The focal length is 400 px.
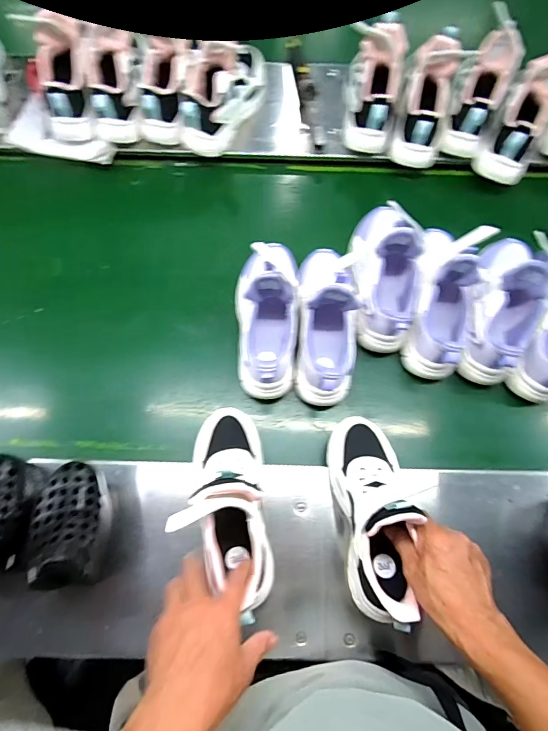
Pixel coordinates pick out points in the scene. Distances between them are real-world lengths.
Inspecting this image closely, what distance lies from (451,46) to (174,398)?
2.337ft

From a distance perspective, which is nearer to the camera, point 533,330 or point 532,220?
point 533,330

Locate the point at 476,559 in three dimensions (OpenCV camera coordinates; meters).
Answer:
(0.213, 0.204, 0.422)

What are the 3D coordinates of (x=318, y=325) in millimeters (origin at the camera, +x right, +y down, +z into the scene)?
(67, -61, 609)

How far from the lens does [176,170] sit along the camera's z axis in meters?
0.754

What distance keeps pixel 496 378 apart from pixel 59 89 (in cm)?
84.3

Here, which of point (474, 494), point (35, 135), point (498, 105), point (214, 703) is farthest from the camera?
point (35, 135)

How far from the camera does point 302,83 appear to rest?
745mm

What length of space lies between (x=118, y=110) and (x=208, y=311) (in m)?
0.380

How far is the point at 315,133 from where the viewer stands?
0.745 m

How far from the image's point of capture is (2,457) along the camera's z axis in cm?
51.2

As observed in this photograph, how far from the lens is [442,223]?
0.822 metres

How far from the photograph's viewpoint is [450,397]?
26.01 inches

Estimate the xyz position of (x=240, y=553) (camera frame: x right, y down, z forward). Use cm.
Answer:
(-4.3, 23.9, 51.1)

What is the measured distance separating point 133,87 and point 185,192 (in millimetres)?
177

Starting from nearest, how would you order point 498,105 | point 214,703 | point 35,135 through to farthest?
1. point 214,703
2. point 498,105
3. point 35,135

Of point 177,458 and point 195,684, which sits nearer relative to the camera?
point 195,684

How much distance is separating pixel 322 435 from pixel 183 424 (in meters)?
0.212

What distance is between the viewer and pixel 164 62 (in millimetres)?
690

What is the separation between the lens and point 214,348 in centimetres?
65.5

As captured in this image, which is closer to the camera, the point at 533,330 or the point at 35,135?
the point at 533,330

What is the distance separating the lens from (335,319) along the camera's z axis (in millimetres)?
596

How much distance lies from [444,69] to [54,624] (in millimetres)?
985
